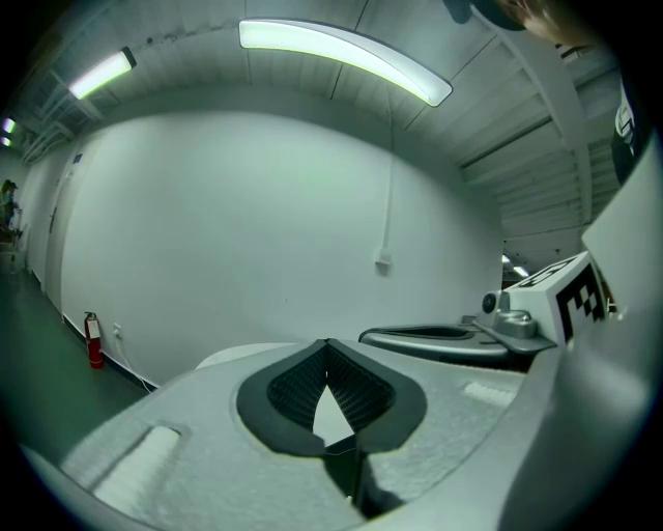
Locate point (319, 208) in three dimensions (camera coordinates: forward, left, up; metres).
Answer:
(0.917, 0.068, 0.331)

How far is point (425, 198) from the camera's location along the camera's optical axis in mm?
1143

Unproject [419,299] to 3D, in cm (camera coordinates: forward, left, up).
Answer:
(106.9, -66.4, -27.0)

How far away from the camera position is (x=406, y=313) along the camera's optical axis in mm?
1036

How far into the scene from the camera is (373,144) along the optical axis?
3.440 ft

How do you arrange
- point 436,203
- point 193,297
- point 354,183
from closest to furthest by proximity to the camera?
1. point 193,297
2. point 354,183
3. point 436,203

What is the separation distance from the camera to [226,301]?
763 millimetres

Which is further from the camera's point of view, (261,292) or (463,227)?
(463,227)

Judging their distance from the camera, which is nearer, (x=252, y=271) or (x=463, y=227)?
(x=252, y=271)

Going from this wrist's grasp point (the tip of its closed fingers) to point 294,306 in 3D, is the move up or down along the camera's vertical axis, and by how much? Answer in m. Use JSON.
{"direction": "down", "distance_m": 0.190}

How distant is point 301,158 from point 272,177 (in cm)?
24.0

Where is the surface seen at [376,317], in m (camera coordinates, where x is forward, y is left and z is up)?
(0.973, -0.301, -0.359)

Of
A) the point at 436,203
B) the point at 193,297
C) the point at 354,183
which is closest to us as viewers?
the point at 193,297

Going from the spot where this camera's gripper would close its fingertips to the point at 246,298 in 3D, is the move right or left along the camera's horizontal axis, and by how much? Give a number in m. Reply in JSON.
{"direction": "left", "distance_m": 0.476}

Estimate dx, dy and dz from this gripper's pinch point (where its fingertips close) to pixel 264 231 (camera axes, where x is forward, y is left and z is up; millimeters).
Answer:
(725, 382, 232)

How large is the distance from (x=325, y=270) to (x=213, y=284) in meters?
0.648

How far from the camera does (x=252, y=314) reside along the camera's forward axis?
793mm

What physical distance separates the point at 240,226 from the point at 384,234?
0.903 meters

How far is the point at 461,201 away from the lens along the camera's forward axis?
4.231 feet

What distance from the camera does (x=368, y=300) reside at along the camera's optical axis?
3.163 feet

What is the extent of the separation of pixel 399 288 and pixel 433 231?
0.586 m

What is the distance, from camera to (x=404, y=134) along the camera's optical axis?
1.150 m

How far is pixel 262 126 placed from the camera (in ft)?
2.775

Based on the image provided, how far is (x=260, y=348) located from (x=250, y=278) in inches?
14.77

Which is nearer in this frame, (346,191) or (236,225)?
(236,225)

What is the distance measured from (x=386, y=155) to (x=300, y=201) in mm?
829

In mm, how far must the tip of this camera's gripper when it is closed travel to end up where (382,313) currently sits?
981
